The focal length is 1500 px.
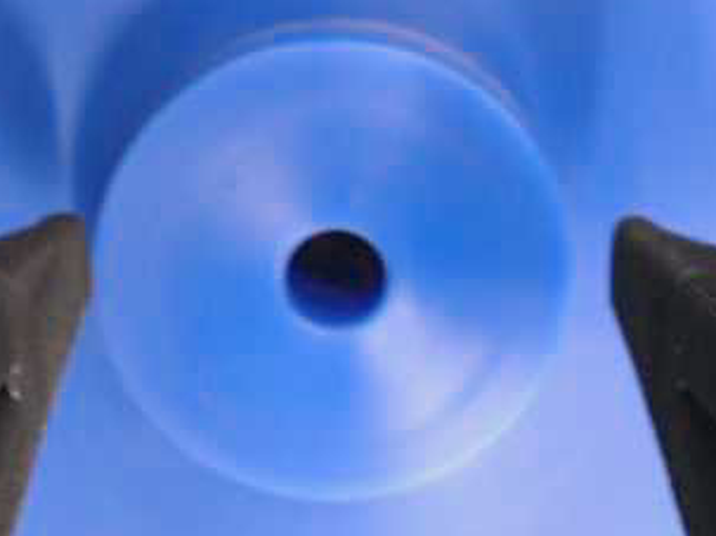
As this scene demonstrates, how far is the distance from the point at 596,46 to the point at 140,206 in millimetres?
56

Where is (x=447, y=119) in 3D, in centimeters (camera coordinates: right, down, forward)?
(1.0, -1.7, 16.8)

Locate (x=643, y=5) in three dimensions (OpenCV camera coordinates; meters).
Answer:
(0.033, -0.031, 0.174)

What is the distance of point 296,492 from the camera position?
7.09 inches

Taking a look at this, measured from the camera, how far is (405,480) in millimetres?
180

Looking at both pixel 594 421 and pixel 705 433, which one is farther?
pixel 594 421

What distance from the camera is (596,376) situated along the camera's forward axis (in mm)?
185

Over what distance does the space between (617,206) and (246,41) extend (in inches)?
1.91

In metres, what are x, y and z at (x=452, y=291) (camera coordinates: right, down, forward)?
(0.011, 0.003, 0.173)

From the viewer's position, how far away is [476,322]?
6.86 inches

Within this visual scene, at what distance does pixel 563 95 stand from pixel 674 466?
1.98 inches

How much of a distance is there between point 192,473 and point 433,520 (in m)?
0.031

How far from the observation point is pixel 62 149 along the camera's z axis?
0.582ft

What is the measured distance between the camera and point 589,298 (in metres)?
0.183

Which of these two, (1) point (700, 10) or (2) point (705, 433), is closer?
(2) point (705, 433)

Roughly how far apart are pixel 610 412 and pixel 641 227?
3.8 centimetres

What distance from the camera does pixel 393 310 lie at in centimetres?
17.4

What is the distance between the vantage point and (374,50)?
0.547 feet

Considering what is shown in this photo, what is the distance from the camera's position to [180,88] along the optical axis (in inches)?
6.64
